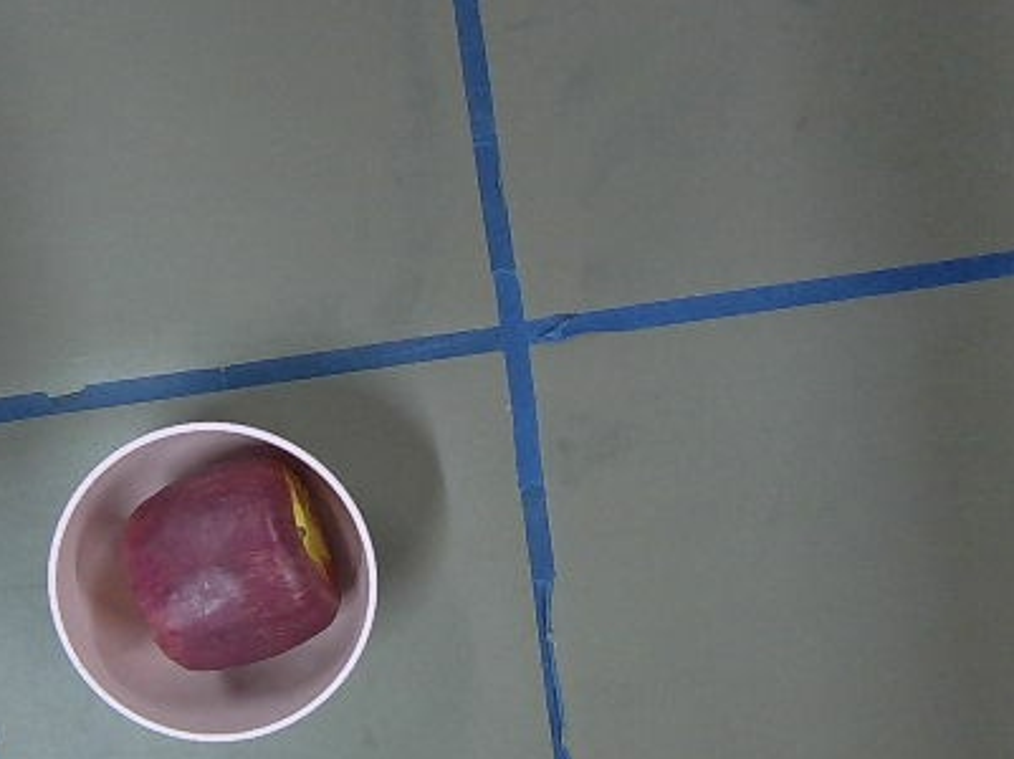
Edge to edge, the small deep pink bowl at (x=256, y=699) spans 11.8 centimeters.
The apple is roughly 7.0 centimeters across.
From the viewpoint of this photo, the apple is 41.1 centimeters away.
